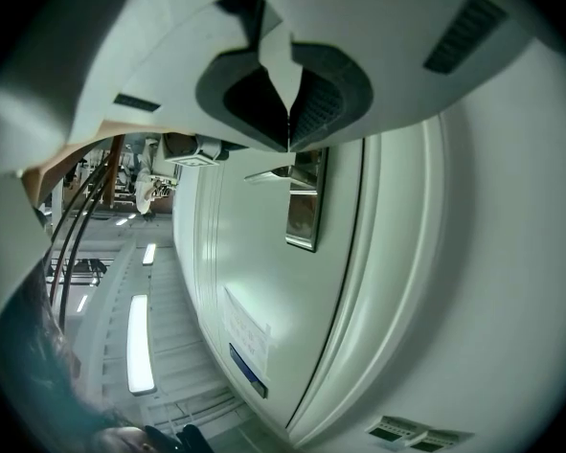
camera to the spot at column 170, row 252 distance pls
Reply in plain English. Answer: Close to 333.1 centimeters.
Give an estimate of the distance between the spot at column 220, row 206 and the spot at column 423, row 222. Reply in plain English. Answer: Best guess: 62.7 centimeters.
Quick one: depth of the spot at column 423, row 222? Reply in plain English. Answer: Maybe 11.6 centimeters.
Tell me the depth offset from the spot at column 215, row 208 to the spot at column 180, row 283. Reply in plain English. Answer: by 156.7 centimeters
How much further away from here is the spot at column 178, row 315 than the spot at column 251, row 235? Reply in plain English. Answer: By about 113.6 centimeters.
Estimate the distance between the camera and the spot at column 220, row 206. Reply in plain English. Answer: About 58.2 centimeters from the camera.
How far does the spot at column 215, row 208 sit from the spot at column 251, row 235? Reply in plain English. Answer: About 35.0 centimeters apart.
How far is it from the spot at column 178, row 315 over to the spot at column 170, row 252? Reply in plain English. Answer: It's about 245.3 centimeters.
